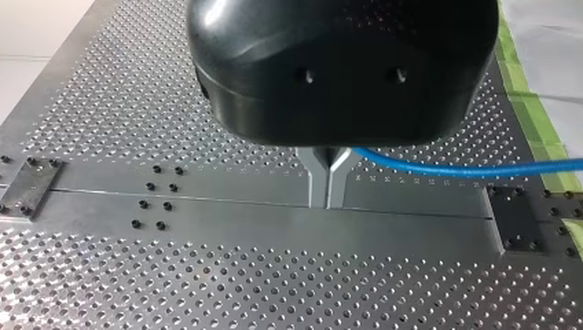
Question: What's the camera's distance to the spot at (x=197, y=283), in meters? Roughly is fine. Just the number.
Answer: 0.47

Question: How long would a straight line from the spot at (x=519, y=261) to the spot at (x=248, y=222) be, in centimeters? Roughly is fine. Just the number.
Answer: 33

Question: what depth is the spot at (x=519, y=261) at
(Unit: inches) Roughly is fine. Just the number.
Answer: 19

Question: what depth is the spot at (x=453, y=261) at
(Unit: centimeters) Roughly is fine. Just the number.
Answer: 49

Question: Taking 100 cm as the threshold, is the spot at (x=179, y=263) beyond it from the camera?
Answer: No

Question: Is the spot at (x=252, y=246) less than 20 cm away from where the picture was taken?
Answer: No

